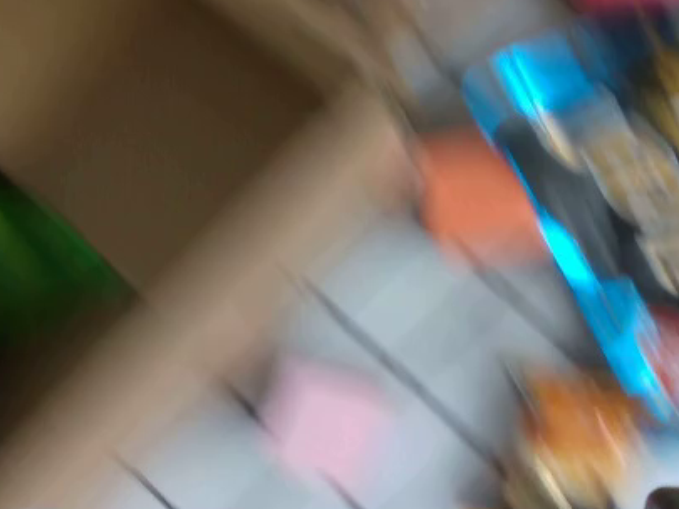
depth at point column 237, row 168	37.9 centimeters
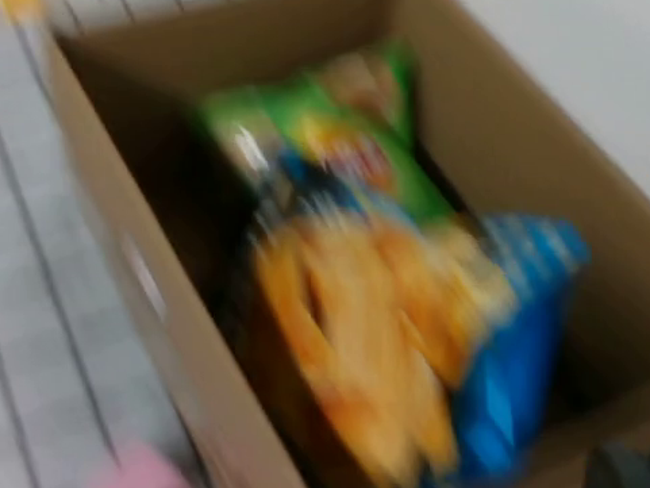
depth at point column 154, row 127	48.2 centimeters
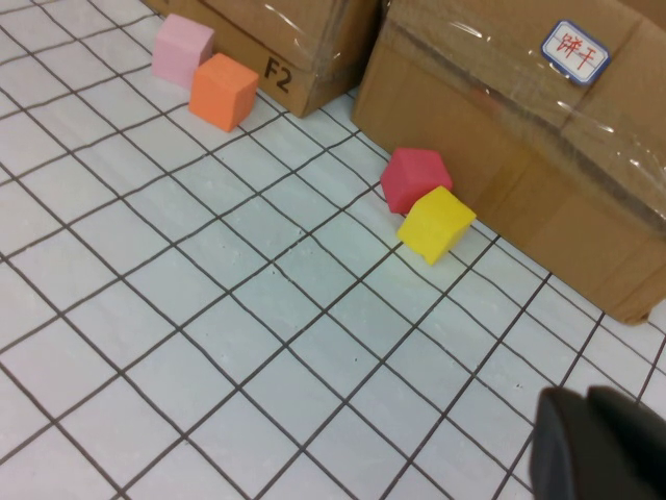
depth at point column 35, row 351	32.3 centimeters
